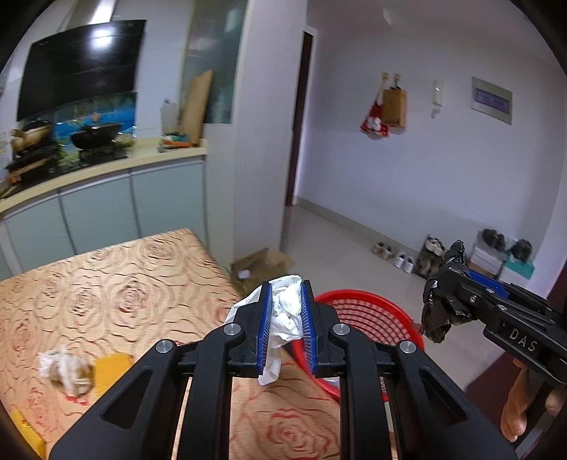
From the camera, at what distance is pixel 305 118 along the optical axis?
2.11 meters

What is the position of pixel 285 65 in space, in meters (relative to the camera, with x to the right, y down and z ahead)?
(0.010, -0.749, 0.748)

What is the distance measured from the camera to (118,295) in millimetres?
266

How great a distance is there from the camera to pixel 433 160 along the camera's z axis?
136.6cm

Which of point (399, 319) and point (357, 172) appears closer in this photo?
point (399, 319)

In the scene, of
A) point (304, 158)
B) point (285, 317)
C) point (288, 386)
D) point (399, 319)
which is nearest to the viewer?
point (285, 317)

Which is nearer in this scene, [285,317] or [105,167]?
[285,317]

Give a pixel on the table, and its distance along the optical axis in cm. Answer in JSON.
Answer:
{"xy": [106, 301], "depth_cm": 24.9}

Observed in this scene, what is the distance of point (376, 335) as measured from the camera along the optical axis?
35.2 centimetres

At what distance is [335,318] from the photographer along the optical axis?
8.6 centimetres

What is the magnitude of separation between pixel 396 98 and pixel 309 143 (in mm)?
1077

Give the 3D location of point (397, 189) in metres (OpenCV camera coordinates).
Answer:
(0.987, -0.398, 1.687)

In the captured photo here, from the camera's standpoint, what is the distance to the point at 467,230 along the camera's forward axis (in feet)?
4.22

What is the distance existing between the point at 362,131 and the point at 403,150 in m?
0.42

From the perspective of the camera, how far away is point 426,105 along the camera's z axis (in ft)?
4.06

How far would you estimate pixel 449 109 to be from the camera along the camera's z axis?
1.11 m

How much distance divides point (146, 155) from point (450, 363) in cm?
192.4

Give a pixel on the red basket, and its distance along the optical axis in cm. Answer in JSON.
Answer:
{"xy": [369, 311], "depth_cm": 35.6}

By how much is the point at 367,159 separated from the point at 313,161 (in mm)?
624
